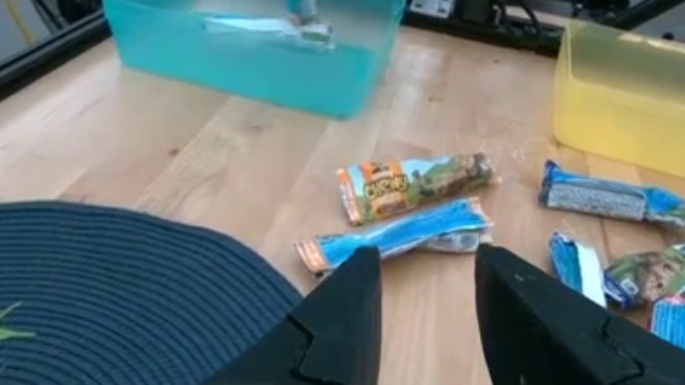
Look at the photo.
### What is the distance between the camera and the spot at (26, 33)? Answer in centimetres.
208.9

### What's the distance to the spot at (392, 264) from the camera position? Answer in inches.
14.6

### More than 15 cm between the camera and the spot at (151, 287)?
yes

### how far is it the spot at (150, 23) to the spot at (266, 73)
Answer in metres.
0.111

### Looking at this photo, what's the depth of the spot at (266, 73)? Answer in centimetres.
49.8

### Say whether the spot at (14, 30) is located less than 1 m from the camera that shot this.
no

